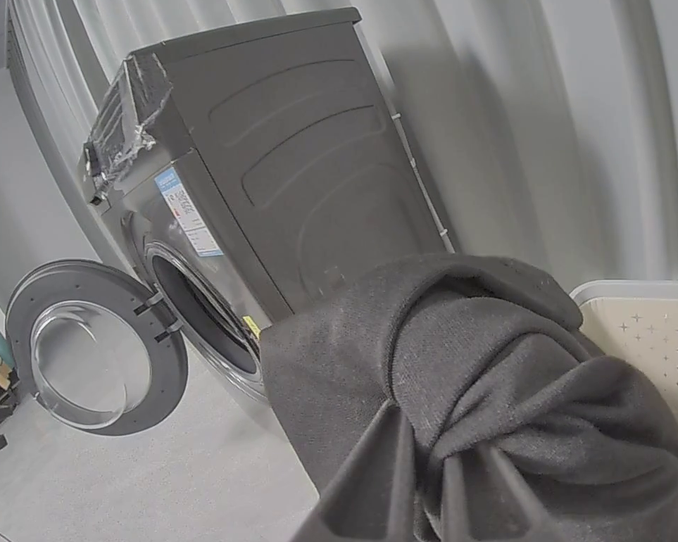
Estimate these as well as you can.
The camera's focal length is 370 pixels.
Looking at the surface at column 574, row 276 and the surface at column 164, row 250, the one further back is the surface at column 574, row 276.
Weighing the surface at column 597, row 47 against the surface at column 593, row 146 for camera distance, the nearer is the surface at column 597, row 47.
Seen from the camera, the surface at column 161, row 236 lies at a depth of twenty-two inches.
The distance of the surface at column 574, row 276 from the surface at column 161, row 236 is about thirty-five inches.
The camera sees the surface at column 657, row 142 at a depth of nineteen inches.
